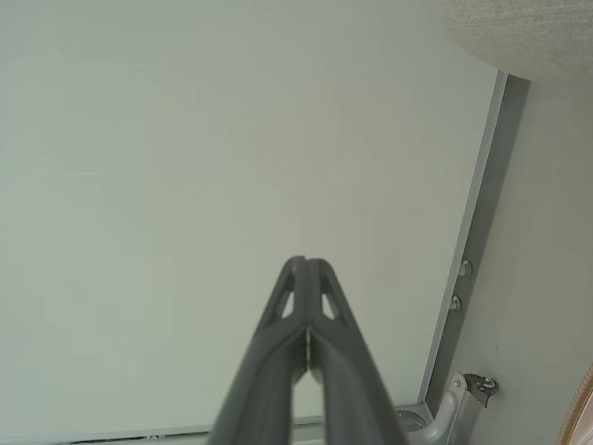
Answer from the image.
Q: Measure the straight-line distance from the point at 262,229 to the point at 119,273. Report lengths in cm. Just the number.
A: 28.0
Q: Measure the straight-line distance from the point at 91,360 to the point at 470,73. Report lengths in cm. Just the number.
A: 90.7
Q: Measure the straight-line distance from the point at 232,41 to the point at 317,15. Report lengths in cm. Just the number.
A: 13.2
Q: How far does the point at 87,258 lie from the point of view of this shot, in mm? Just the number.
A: 688
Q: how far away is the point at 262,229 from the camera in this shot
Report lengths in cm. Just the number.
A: 71.2
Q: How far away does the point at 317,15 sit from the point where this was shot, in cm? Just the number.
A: 57.8
